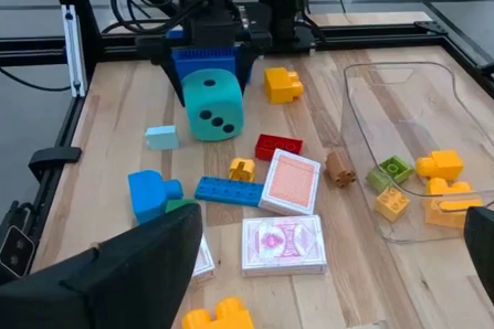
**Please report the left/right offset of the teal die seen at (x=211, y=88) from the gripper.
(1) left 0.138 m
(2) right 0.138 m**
1

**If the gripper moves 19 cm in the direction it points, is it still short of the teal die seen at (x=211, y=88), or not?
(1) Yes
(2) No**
1

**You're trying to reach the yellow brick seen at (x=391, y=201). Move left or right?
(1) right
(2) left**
1

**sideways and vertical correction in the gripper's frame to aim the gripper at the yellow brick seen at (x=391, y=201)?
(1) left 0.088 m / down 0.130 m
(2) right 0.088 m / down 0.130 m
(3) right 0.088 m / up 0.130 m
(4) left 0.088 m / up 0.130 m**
2

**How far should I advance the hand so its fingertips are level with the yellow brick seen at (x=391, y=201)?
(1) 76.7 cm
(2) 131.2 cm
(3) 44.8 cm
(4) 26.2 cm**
4

